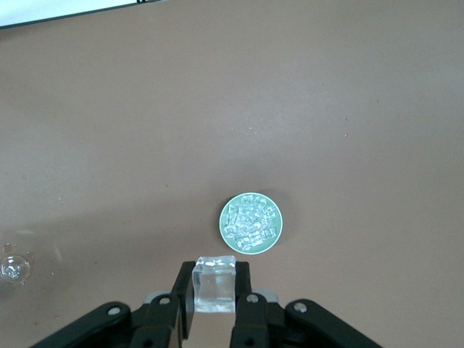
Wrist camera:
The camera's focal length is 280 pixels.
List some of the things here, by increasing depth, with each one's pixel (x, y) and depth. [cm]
1. mint green bowl: [277, 222]; 60.1 cm
2. clear glass ball: [14, 269]; 65.3 cm

